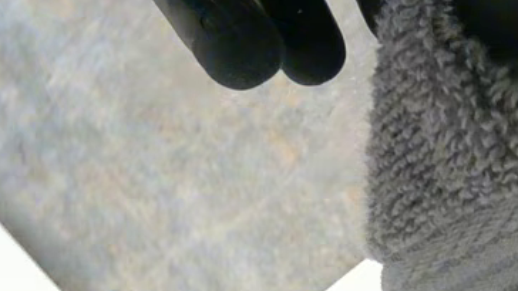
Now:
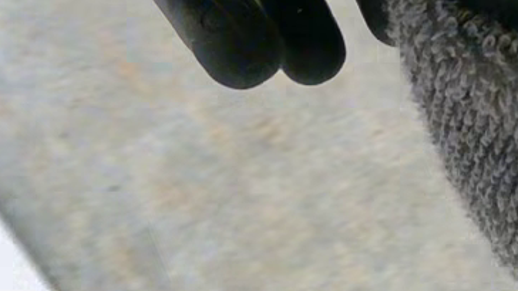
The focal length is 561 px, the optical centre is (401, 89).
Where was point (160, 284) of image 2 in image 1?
[38, 96]
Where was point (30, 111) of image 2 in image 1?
out of view
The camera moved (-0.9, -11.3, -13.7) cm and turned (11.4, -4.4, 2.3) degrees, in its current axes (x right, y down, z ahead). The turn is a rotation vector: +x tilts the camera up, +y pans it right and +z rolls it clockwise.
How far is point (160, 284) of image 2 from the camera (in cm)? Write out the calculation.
In image 1: (38, 96)
Lens distortion: small
With the camera's turn undone = (38, 96) rotated by (-11.4, 4.4, -2.3) degrees = (91, 220)
Shift in x = 91 − 160 = -69 px
Pixels from centre = 91 − 401 = -310 px
Depth = (focal length × move right − pixels from centre × move ahead) / shift = (561 × (-0.9) − (-310) × (-13.7)) / (-69) = (-504.9 − 4247) / (-69) = -4751.9 / (-69) = 68.9 cm
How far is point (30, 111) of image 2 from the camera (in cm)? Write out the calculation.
In image 1: out of view, so can't triangulate
Depth by eye ≈ 70.4 cm
